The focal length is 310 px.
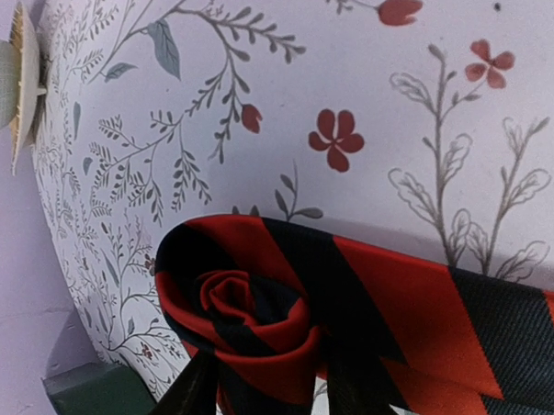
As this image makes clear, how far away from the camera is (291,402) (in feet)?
0.271

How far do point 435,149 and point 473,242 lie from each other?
0.025 meters

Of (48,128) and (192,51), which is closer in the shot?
(192,51)

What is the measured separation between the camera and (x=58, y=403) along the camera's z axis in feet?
0.561

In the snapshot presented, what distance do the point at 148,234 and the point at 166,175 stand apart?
41 mm

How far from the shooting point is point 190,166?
0.124m

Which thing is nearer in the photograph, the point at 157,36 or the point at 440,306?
the point at 440,306

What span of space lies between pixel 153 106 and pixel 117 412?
23.8 cm

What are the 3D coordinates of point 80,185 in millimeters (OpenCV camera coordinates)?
(-155, -17, 214)

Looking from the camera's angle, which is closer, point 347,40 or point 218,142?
point 347,40

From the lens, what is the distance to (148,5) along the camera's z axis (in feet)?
0.400

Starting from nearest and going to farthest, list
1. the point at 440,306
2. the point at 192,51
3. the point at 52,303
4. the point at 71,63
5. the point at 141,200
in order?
the point at 440,306, the point at 192,51, the point at 141,200, the point at 71,63, the point at 52,303

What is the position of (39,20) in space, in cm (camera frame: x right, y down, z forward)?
(-28.6, -22.5, 25.6)

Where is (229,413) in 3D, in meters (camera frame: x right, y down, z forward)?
(-0.015, 0.068, 0.087)

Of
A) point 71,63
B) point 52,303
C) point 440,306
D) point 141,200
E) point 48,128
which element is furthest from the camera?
point 52,303

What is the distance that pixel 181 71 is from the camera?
11.6 cm

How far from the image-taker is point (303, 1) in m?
0.079

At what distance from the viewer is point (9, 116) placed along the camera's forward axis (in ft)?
0.802

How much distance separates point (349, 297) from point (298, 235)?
0.91 inches

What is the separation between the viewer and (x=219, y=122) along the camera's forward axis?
0.109m

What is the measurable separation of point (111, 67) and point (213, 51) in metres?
0.090

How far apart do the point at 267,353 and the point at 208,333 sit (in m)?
0.017

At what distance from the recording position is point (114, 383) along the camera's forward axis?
21.7cm
